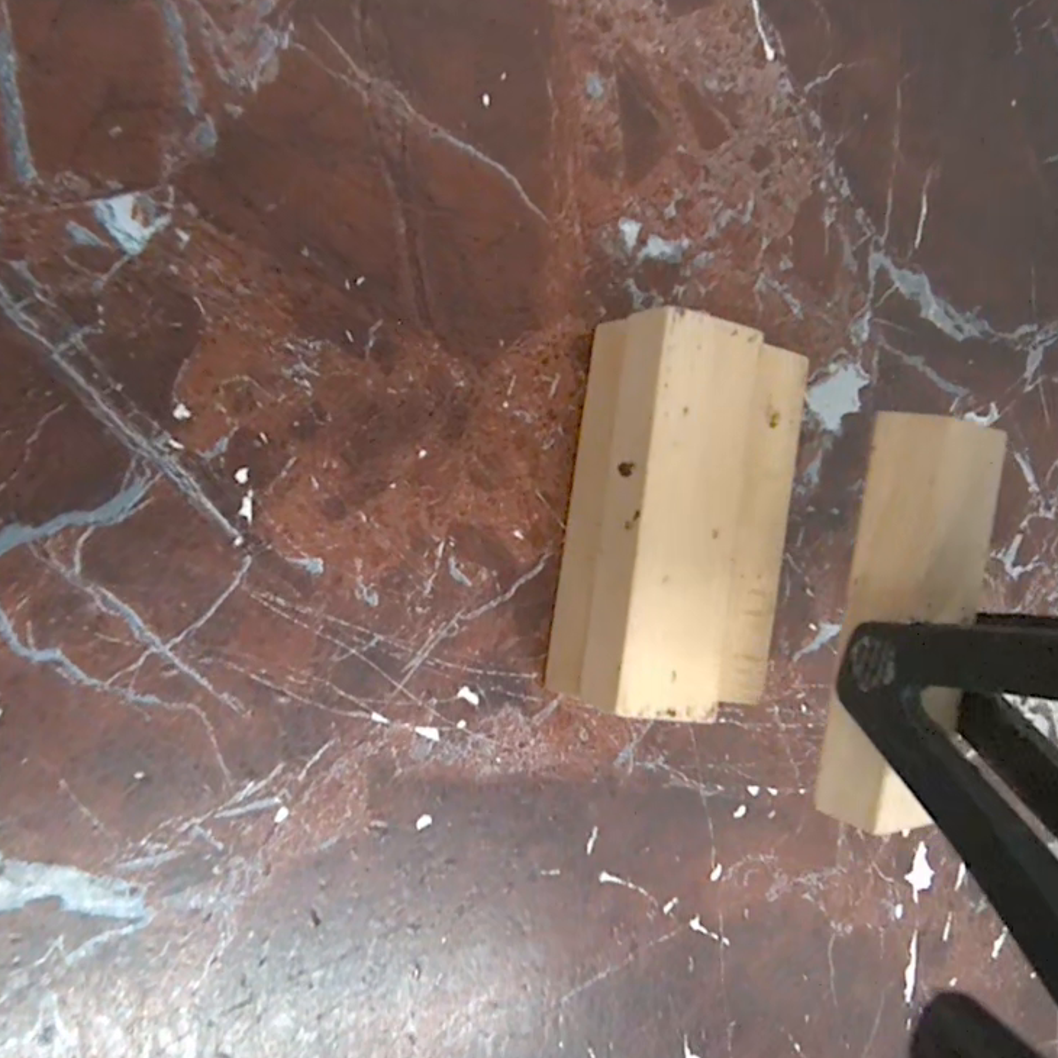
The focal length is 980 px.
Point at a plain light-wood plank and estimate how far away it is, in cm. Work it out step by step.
Pixel: (786, 373)
Opposite edges: (738, 701), (783, 349)
Size in pixels = sqrt((783 - 738)**2 + (701 - 349)**2) = 355 px
True size ~ 6.8 cm
Distance from the camera = focal length * true size / size in pixels = 980 * 6.8 / 355 = 18.8 cm
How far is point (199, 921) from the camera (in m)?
0.185
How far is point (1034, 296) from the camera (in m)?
0.277
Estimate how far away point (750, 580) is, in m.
0.200
